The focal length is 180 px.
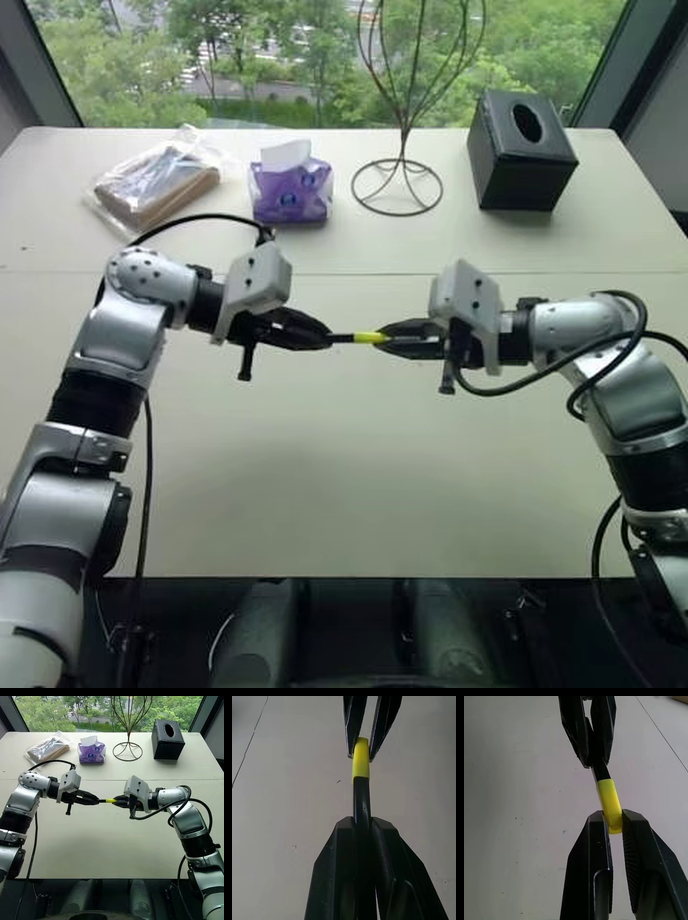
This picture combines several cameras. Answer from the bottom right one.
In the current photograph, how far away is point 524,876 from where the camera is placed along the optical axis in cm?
17.3

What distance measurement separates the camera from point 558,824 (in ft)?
0.689

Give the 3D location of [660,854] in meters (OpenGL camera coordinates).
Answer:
(0.029, -0.016, -0.062)

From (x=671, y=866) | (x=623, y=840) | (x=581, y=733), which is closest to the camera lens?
(x=671, y=866)

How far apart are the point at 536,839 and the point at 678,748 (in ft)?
1.074

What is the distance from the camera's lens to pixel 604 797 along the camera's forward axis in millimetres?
102

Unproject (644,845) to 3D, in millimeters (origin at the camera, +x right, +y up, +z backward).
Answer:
(25, -13, -65)

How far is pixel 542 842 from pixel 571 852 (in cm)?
13.2

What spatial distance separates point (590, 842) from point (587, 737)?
80 mm

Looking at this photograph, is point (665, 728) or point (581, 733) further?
point (665, 728)

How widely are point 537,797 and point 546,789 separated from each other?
1.7 cm

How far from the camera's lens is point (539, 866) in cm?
18.0

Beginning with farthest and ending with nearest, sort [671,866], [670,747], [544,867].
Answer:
1. [670,747]
2. [544,867]
3. [671,866]

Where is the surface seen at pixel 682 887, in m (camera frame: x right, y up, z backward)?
(0.034, -0.025, -0.055)

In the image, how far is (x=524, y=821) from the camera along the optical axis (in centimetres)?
20.9

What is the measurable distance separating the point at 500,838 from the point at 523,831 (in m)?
0.024

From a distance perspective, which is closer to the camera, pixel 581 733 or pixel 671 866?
pixel 671 866

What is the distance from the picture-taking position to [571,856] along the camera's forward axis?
67 millimetres

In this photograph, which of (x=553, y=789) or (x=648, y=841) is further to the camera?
(x=553, y=789)

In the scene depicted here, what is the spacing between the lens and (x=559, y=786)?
0.243 meters

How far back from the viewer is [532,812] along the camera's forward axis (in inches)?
8.53

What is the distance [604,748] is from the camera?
0.117 m
